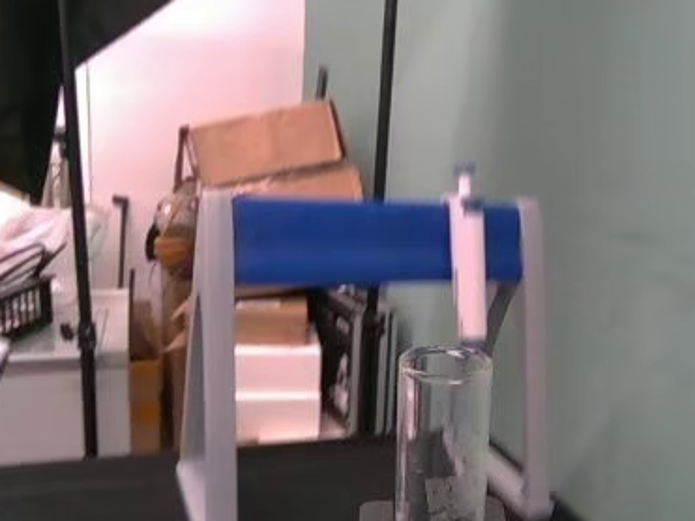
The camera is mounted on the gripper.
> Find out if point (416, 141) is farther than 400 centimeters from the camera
No
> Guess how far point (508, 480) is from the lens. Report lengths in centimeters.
69.4
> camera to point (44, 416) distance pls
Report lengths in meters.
1.190
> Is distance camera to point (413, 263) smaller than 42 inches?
Yes
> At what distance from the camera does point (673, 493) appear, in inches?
36.3
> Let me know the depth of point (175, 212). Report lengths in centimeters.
205.9
